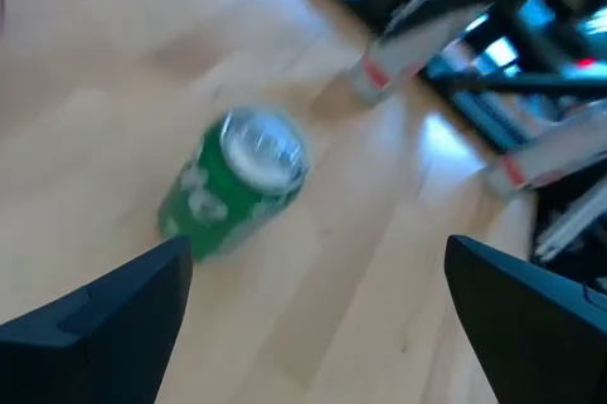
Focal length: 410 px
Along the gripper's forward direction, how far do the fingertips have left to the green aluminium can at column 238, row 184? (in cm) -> 10.0 cm from the fingertips.
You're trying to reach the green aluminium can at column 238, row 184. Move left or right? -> Confirmed: left.
